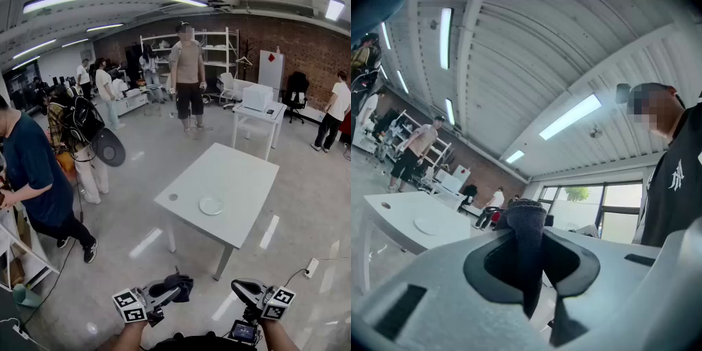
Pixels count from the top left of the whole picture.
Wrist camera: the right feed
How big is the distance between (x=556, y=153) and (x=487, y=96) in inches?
87.65

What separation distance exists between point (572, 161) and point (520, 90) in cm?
216.4

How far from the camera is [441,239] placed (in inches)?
15.81

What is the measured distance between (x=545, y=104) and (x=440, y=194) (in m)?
2.683

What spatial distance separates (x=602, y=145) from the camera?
1772 mm

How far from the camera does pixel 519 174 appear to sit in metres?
4.949

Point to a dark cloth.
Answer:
(527, 230)

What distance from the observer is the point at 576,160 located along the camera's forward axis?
2596 millimetres

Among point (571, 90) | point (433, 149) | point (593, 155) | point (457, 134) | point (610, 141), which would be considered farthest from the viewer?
point (457, 134)

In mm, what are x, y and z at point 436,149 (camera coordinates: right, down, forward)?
(-3285, -939, 3036)

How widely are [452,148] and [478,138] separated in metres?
1.239

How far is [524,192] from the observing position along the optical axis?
5.068m

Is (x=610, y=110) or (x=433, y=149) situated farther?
(x=433, y=149)

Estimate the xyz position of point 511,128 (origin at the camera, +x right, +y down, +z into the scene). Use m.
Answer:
(-0.400, -1.281, 2.670)

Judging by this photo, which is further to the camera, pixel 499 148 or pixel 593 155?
pixel 499 148

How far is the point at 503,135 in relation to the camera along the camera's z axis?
10.412 feet

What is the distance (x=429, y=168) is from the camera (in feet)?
8.683

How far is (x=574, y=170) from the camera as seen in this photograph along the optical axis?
9.569ft
